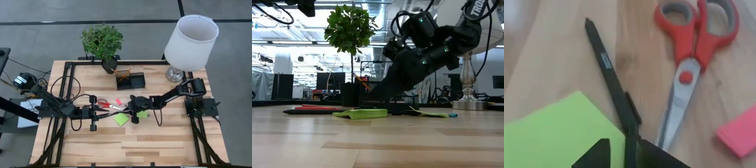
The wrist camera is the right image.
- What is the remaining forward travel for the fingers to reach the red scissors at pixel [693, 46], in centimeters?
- Something like 11 centimeters.
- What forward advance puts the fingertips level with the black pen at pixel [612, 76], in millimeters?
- Looks like 86 millimeters.
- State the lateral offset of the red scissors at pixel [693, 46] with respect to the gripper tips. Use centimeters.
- It's 7 centimeters right.
